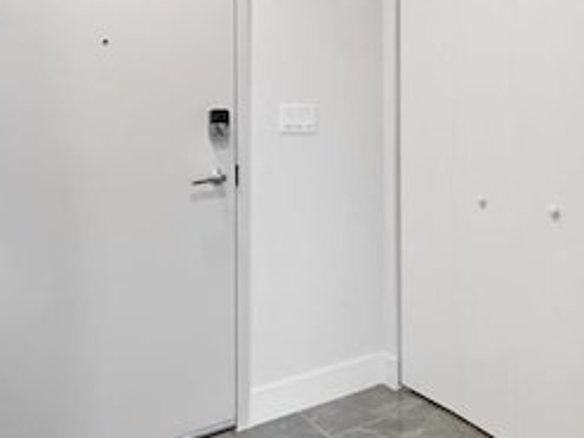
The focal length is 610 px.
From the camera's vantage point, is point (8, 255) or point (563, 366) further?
point (8, 255)

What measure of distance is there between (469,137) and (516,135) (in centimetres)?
28

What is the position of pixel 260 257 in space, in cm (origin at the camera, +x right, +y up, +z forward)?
(-9, -15, 280)

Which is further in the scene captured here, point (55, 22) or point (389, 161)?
point (389, 161)

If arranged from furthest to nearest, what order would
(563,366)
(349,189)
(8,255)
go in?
(349,189) > (8,255) > (563,366)

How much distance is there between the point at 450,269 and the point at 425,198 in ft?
1.14

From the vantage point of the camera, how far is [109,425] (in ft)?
8.72

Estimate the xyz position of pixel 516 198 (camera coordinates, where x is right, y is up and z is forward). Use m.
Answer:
(0.85, 0.07, 2.18)

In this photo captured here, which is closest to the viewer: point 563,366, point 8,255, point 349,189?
point 563,366

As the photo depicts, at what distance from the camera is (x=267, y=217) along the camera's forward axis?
279 centimetres

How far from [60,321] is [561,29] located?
2.05 metres

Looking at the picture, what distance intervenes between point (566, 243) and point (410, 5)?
1.35 meters

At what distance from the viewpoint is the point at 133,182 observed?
8.41ft

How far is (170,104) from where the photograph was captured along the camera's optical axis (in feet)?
8.43

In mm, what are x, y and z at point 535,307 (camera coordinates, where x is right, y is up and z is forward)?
(902, -334, 2151)

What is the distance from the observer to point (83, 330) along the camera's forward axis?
2574 mm

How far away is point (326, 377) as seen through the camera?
298 centimetres

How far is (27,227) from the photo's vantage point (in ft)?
8.07

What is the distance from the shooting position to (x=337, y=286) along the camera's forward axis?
2.98 m

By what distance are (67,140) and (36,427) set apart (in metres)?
0.99

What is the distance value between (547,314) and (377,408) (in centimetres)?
103

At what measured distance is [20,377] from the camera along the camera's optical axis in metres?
2.52

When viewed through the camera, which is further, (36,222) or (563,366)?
(36,222)
